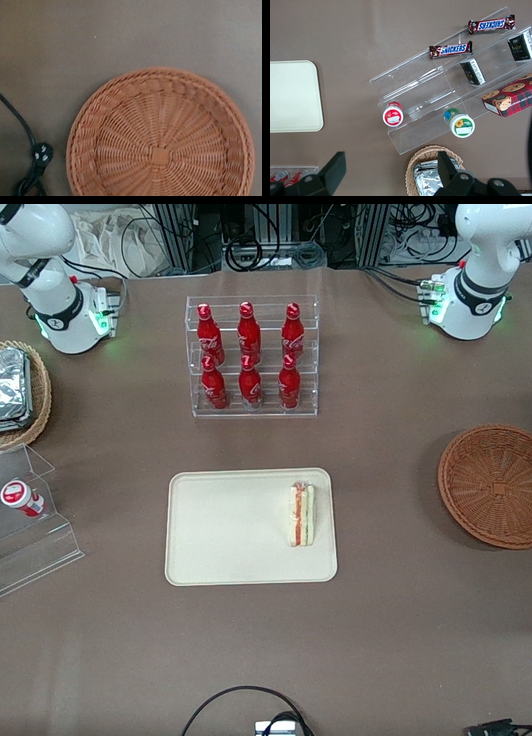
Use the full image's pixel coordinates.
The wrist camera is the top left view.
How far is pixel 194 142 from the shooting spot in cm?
60.8

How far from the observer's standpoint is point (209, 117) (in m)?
0.602

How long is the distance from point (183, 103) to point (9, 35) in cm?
31.2

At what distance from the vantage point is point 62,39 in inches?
25.12

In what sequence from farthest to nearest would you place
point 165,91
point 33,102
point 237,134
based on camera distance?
point 33,102 > point 165,91 > point 237,134

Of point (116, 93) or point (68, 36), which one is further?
point (68, 36)

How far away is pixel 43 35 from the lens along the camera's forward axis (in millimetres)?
641

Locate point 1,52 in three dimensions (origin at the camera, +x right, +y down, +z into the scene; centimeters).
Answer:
(-21.7, -7.6, 65.2)

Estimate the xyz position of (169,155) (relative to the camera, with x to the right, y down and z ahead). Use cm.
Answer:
(6.4, 9.5, 61.4)

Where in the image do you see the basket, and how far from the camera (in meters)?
[161,158], 0.615 meters

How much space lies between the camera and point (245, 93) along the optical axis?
23.98 inches

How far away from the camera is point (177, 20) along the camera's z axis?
0.613 metres

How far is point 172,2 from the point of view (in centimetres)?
61.2

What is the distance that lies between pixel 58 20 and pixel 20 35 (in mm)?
69

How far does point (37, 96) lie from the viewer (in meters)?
0.651

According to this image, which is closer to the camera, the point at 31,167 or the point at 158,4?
the point at 158,4

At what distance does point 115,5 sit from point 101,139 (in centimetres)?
22.1

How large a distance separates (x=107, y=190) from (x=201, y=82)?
242 millimetres
